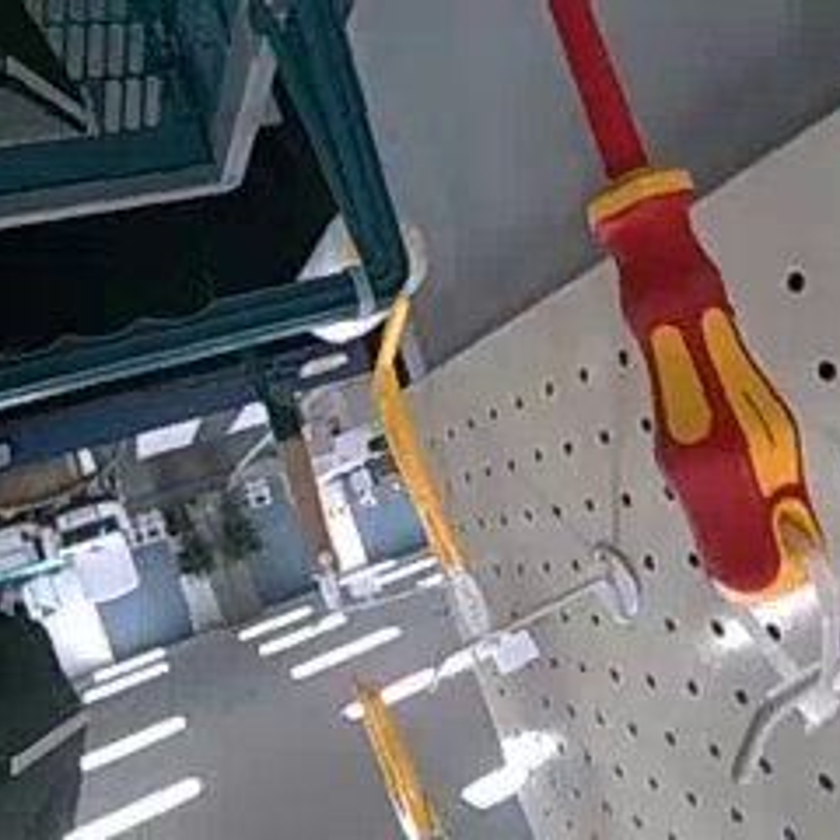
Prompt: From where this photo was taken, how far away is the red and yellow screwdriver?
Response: 6.2 inches

